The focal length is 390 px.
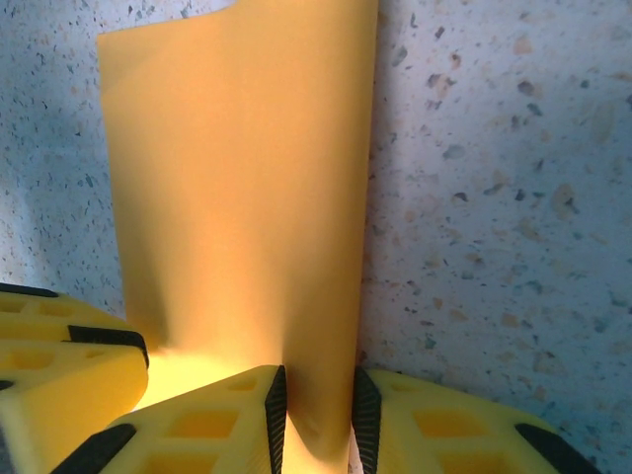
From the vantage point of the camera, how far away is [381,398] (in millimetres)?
71

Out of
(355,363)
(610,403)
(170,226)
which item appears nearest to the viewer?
(610,403)

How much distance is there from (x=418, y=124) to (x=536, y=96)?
20 mm

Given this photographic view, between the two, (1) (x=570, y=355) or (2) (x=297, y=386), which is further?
(2) (x=297, y=386)

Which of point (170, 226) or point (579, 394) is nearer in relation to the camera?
point (579, 394)

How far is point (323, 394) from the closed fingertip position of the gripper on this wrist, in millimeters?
3

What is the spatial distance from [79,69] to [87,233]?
0.185 feet

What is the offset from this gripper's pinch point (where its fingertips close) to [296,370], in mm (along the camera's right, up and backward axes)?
(-7, 2, -5)

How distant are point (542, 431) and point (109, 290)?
0.14 metres

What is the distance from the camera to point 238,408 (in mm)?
69

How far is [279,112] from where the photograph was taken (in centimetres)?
8.6

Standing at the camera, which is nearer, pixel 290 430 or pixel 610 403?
pixel 610 403

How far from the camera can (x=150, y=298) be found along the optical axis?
5.12 inches

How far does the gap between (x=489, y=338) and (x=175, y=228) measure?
89mm

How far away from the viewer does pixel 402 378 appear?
0.264 feet

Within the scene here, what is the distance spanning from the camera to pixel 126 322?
14.1 centimetres

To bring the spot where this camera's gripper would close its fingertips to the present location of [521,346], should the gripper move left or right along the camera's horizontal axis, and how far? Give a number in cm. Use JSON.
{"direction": "right", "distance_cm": 3.7}

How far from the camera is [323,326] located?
0.09 meters

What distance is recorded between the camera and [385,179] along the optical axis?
0.08 m

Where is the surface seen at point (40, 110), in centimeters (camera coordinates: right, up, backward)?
(-10.2, 4.8, -14.1)

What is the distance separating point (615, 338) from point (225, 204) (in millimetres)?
87

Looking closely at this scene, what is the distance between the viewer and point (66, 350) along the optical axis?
10.2 cm

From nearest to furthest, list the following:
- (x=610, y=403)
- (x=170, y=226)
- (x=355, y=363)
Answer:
(x=610, y=403)
(x=355, y=363)
(x=170, y=226)

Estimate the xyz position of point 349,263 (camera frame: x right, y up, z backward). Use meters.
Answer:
(0.007, -0.005, -0.083)

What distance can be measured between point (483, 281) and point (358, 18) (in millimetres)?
55

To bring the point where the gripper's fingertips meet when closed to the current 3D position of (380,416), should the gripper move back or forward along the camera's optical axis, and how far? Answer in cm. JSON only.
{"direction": "back", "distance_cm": 2.5}

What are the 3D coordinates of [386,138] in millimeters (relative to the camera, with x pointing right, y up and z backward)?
(14, 20, -77)
